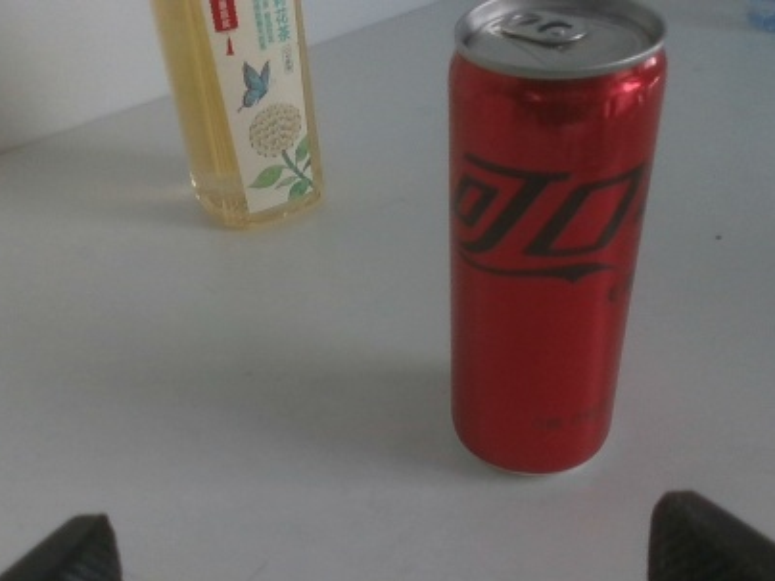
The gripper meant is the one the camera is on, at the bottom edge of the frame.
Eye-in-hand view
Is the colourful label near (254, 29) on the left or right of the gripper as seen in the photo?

left

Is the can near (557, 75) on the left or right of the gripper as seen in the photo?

right

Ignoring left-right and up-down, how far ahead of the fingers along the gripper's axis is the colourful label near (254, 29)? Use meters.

roughly 0.314 meters

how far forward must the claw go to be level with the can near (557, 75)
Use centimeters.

roughly 11.0 centimeters

